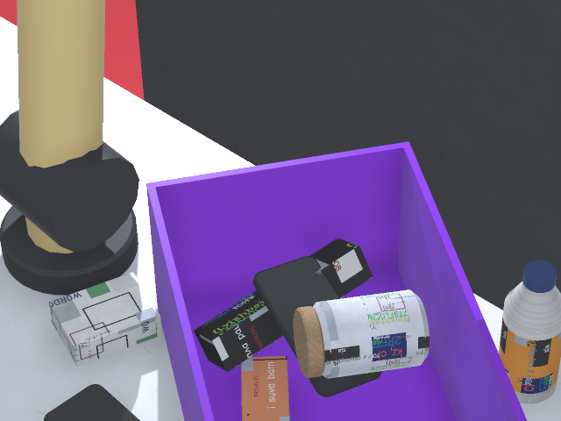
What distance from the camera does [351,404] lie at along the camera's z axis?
1.659m

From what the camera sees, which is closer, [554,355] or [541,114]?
[554,355]

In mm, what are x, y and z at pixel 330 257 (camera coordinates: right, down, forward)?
(48, 46, 1683)

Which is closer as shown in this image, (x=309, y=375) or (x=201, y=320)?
(x=309, y=375)

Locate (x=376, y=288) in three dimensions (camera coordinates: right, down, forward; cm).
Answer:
(9.9, 8.1, 177.1)

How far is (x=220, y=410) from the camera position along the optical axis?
1.657 meters

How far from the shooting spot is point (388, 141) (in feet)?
7.641

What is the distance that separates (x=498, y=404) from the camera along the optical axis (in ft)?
4.860

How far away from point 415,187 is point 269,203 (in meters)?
0.146

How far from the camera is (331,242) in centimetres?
171.2

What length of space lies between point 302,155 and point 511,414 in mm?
1080

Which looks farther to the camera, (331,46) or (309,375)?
(331,46)

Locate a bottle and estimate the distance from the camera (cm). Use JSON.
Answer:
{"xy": [532, 333], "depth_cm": 159.3}

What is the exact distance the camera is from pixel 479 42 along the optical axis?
2102 millimetres

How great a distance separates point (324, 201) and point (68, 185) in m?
0.252

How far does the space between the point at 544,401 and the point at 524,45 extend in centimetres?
54.5

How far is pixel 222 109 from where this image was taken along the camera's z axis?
2559 mm

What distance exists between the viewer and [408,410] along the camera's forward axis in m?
1.653
